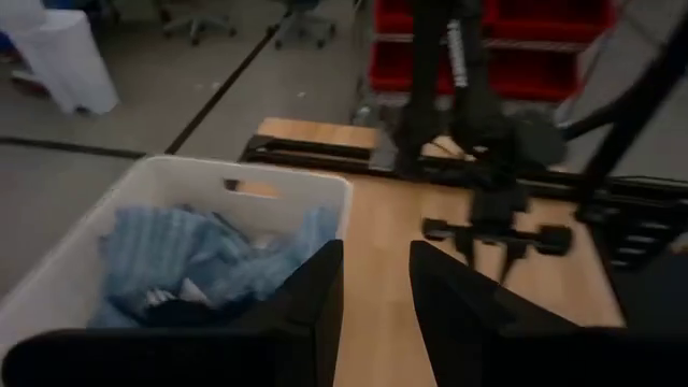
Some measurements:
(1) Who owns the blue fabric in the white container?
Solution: I can't tell from the photo.
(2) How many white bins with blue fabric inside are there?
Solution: There is one white bin with blue fabric inside.
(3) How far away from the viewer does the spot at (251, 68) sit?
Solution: about 8.5 feet
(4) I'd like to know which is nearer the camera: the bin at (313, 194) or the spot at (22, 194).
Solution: the bin at (313, 194)
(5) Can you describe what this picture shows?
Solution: A blurry view past dark gripper fingers shows a white bin of blue fabric beside a wooden tabletop, with another black robot arm across from it and red bins in the background.
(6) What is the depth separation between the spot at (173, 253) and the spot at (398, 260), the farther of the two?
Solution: about 0.7 feet
